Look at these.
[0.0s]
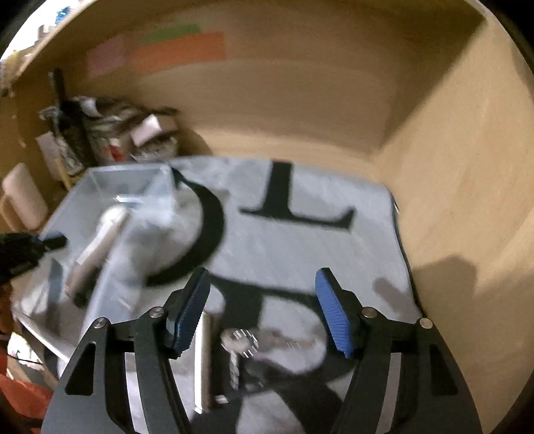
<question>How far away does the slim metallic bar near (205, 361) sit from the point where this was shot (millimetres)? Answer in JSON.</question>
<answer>{"answer_mm": 155}</answer>
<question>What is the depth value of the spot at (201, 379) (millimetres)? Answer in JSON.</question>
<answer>{"answer_mm": 139}</answer>
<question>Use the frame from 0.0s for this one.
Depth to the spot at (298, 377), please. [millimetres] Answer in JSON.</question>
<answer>{"answer_mm": 150}</answer>
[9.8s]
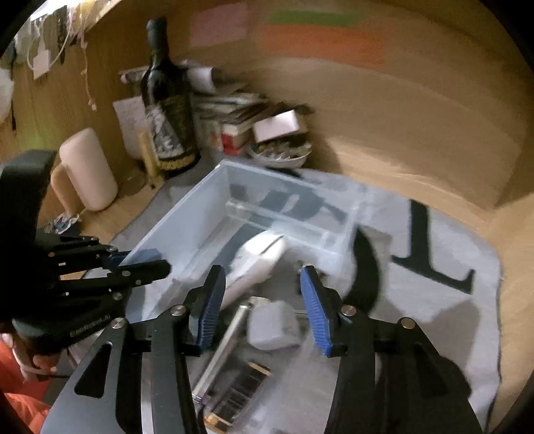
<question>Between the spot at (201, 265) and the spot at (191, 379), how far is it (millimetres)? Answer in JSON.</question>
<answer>{"answer_mm": 127}</answer>
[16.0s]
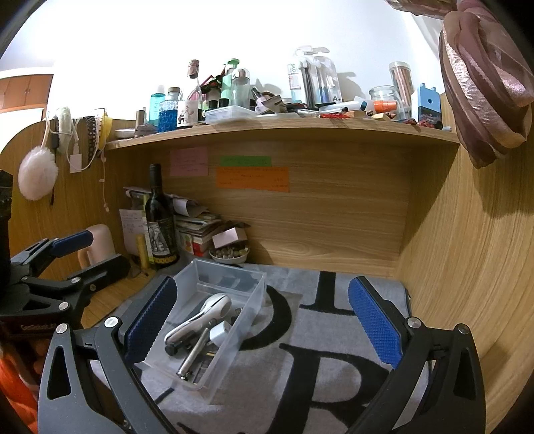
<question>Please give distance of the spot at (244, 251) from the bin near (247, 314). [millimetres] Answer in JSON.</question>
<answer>{"answer_mm": 242}</answer>
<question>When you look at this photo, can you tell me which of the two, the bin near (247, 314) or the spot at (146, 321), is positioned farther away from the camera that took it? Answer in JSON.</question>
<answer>{"answer": "bin near (247, 314)"}</answer>
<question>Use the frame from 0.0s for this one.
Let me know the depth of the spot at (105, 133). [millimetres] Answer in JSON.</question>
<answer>{"answer_mm": 290}</answer>
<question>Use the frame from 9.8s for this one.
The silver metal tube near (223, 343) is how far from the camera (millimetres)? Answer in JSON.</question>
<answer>{"answer_mm": 152}</answer>
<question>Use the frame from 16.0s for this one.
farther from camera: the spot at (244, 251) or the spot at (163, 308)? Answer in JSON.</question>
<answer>{"answer": "spot at (244, 251)"}</answer>
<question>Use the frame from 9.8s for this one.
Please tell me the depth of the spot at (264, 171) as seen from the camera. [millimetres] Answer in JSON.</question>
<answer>{"answer_mm": 217}</answer>
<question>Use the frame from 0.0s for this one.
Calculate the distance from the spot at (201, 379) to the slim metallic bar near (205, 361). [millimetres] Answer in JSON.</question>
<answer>{"answer_mm": 20}</answer>
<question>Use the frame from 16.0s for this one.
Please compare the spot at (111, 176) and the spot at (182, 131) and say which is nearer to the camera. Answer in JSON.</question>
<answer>{"answer": "spot at (182, 131)"}</answer>
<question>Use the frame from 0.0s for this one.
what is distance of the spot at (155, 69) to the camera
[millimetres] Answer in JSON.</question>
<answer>{"answer_mm": 299}</answer>
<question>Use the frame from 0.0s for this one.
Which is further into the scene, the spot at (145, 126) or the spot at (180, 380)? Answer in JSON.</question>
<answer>{"answer": "spot at (145, 126)"}</answer>
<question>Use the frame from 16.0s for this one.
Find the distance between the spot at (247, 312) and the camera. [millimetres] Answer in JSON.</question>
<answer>{"answer_mm": 310}</answer>
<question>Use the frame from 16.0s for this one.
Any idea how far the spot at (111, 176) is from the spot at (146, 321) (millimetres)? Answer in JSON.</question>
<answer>{"answer_mm": 573}</answer>
